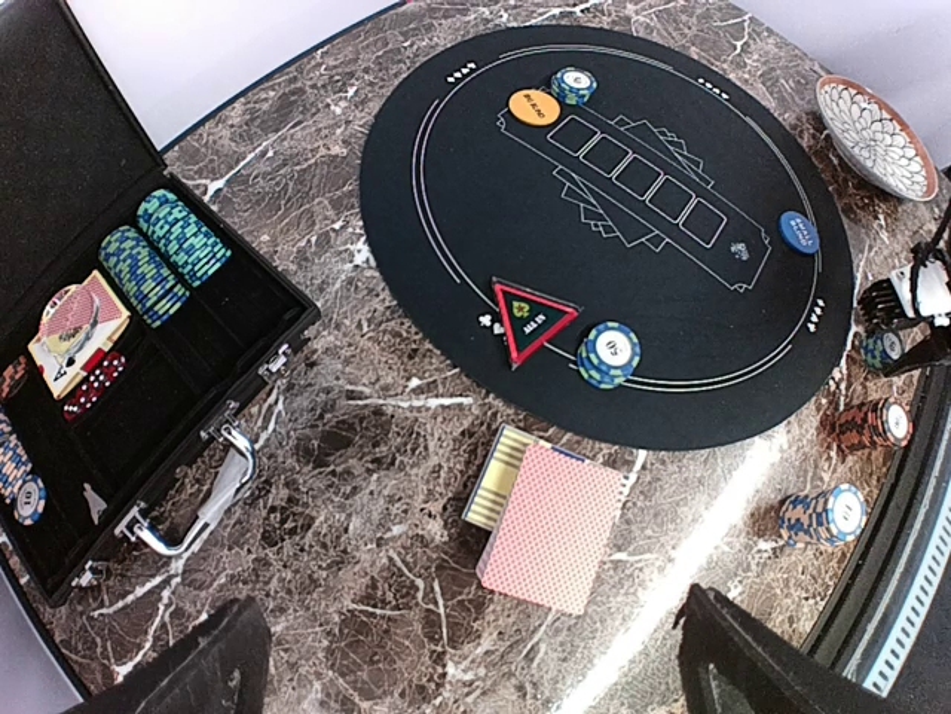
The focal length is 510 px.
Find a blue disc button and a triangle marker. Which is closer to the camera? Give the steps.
Blue disc button: at (800, 234), depth ≈ 40.5 cm
Triangle marker: at (532, 316), depth ≈ 36.2 cm
Compare the depths: 36.2 < 40.5
Closer to the camera: triangle marker
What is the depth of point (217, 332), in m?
0.336
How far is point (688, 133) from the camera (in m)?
0.445
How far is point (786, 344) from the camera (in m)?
0.368
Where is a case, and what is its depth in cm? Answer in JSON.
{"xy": [80, 164], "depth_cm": 30.7}
